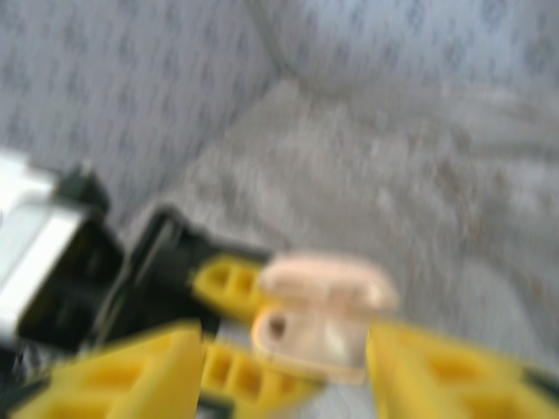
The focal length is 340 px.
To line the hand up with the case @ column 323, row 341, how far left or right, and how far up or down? Right 1.4 cm, then down 2.2 cm
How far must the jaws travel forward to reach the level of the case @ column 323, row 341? About 2.1 cm
